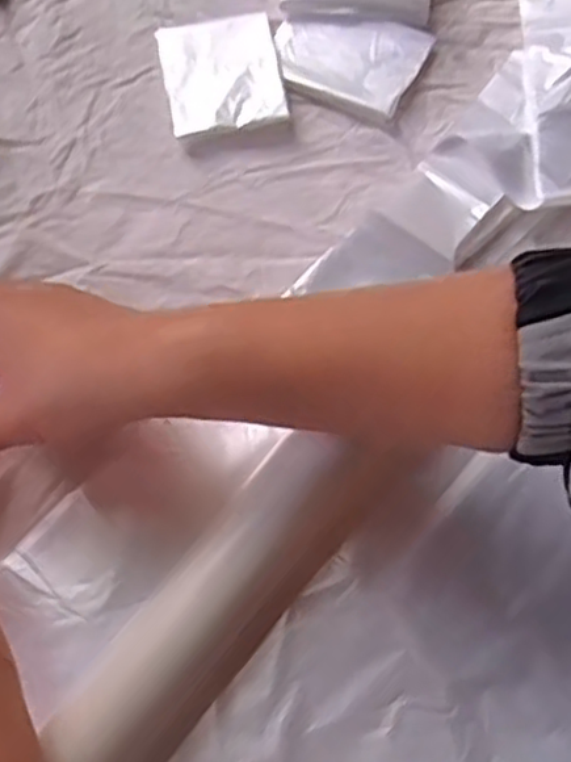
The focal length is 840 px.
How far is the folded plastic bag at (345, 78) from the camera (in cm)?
48.3
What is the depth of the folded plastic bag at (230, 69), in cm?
47.9
